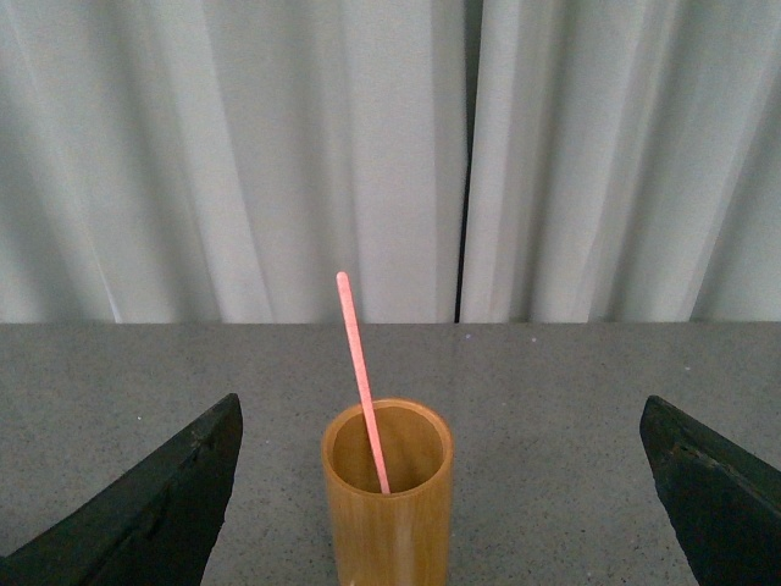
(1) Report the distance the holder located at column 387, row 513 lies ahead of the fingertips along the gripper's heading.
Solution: 9.4 cm.
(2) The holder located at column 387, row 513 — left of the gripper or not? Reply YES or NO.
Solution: YES.
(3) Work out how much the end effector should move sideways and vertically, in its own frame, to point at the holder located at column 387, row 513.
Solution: 1.0 cm to the left, then 16.3 cm down.
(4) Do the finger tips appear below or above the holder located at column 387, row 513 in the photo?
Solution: Above.
